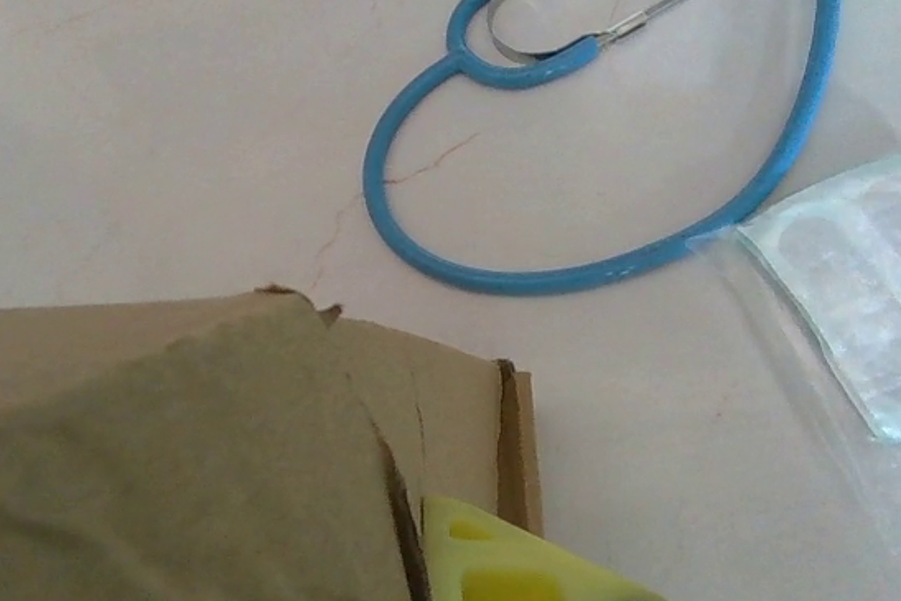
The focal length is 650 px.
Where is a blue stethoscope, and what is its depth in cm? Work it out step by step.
Position in the image: (541, 68)
Opposite edges: (367, 211), (838, 2)
Apparent size = sqrt((838 - 367)**2 + (211 - 2)**2) = 515 px
Physical size ~ 20.6 cm
Depth = focal length * physical size / apparent size = 650 * 20.6 / 515 = 26.0 cm
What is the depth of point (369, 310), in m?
0.274
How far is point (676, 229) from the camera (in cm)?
25.0
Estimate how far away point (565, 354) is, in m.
0.245
